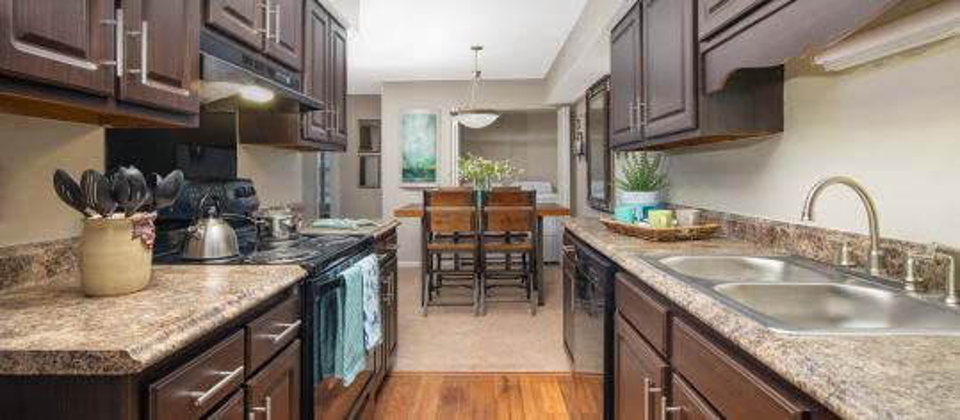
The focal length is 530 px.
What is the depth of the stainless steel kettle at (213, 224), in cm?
166.7
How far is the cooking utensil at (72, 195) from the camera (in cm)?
111.0
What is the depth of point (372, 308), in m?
2.189
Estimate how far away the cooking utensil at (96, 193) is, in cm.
112.7
